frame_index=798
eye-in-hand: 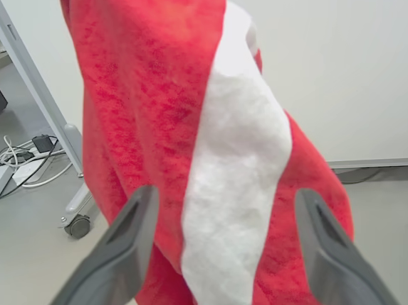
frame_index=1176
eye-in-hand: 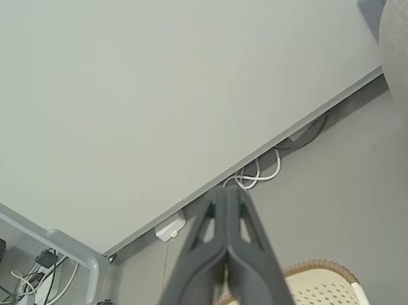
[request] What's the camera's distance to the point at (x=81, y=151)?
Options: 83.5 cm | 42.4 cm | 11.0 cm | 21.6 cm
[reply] 83.5 cm
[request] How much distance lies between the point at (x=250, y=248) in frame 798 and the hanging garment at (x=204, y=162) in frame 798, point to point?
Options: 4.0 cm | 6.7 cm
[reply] 4.0 cm
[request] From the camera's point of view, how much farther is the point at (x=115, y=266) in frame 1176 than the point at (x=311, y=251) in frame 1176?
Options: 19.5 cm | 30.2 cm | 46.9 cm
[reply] 46.9 cm
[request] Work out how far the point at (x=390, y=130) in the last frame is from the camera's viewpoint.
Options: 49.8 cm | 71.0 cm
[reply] 71.0 cm
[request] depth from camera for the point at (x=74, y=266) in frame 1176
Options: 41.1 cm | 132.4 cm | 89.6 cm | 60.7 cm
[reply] 132.4 cm
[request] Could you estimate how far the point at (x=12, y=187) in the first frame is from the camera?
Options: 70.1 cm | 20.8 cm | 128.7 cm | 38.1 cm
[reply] 128.7 cm
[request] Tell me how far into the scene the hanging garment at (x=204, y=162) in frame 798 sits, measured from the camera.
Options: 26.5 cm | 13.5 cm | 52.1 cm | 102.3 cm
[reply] 13.5 cm
